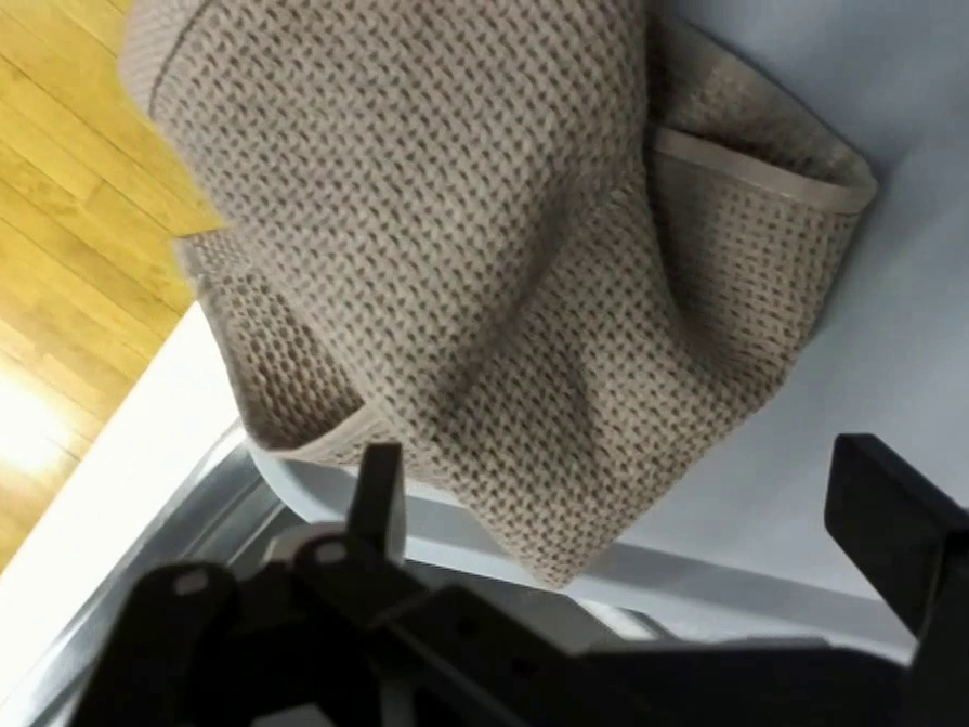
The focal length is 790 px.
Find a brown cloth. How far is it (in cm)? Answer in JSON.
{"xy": [535, 202], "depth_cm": 19.7}
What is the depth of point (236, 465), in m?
0.33
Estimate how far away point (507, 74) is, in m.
0.19
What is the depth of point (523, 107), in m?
0.19
